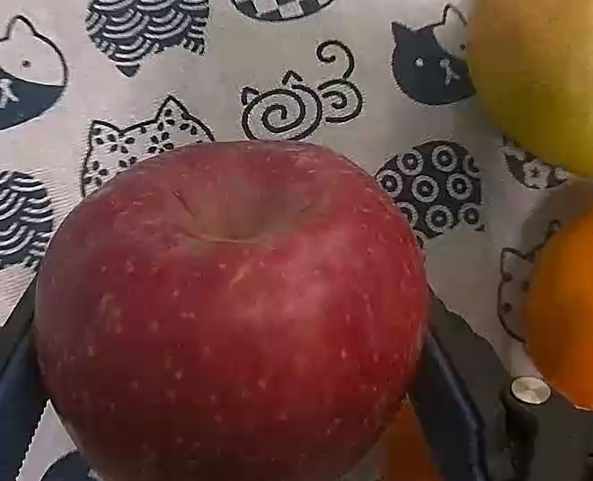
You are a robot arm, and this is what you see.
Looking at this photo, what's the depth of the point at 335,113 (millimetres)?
170
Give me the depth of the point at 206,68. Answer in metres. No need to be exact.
0.16
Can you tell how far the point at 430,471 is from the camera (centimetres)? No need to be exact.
12
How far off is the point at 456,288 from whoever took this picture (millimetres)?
170
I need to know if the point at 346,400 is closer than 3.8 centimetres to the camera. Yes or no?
no
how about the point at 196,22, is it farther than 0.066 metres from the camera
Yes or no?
yes
